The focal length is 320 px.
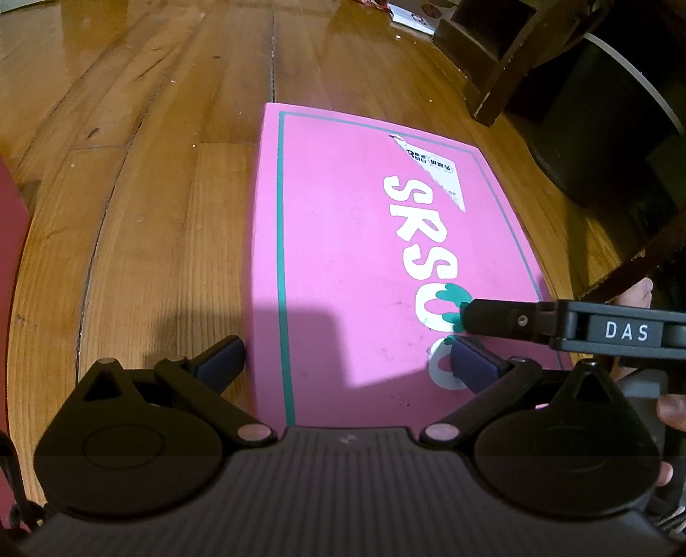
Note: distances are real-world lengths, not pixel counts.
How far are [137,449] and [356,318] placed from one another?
0.105 meters

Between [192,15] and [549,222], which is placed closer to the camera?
[549,222]

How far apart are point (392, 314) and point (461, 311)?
3.9 cm

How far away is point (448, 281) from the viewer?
0.554 ft

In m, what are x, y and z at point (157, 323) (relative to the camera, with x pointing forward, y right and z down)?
(0.157, -0.107, 0.031)

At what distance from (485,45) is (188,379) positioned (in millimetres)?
753

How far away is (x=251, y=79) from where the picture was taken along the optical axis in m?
0.313

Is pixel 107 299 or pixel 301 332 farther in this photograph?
pixel 107 299

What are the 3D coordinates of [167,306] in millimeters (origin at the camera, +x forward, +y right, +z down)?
(165, -104, 22)

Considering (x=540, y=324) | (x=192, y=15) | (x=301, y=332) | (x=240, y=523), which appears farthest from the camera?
(x=192, y=15)

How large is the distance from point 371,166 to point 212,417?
17.4 cm

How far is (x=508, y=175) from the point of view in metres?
0.371

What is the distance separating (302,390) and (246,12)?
666 millimetres

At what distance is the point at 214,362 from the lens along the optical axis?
0.108 meters

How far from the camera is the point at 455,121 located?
405 millimetres

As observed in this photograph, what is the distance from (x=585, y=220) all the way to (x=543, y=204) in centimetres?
12.3

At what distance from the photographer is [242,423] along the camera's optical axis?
0.210ft

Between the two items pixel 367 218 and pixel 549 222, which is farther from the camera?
pixel 549 222

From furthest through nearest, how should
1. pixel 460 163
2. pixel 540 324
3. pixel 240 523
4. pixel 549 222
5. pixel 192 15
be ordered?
1. pixel 192 15
2. pixel 549 222
3. pixel 460 163
4. pixel 540 324
5. pixel 240 523

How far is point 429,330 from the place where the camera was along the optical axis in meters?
0.149

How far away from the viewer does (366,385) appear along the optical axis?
0.126m

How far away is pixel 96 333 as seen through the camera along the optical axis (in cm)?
14.0

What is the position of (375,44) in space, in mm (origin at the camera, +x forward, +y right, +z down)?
(505, 54, -426)
